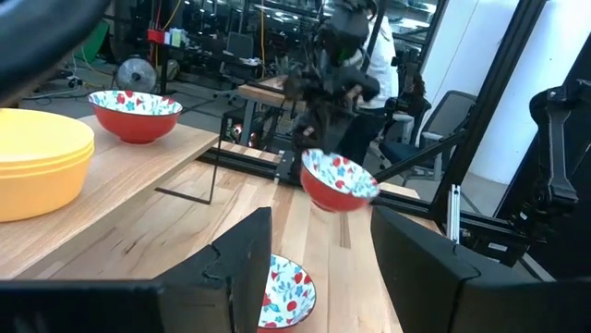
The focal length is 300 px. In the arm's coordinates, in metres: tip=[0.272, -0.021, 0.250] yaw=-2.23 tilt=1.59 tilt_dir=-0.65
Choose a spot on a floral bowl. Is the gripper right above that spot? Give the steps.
Floral bowl: at (290, 289)
Spot straight below the gripper: below the picture
Gap right in the picture: about 0.022 m
Gap up in the picture: about 0.225 m
Picture right, in the arm's axes = (cos(yaw), sin(yaw)) = (cos(-2.23), sin(-2.23)) = (-0.612, -0.790)
Picture up, in the arm's axes = (-sin(yaw), cos(yaw)) = (0.790, -0.612)
Move = gap right * picture right + gap up * picture up = 0.022 * (-0.612, -0.790) + 0.225 * (0.790, -0.612) = (0.164, -0.155) m
Goal = tip + move = (0.272, -0.021) + (0.164, -0.155) = (0.436, -0.176) m
Length of the move = sqrt(0.164^2 + (-0.155)^2) = 0.226 m
Lined up (within 0.02 m)? 0.226 >= 0.02, so no
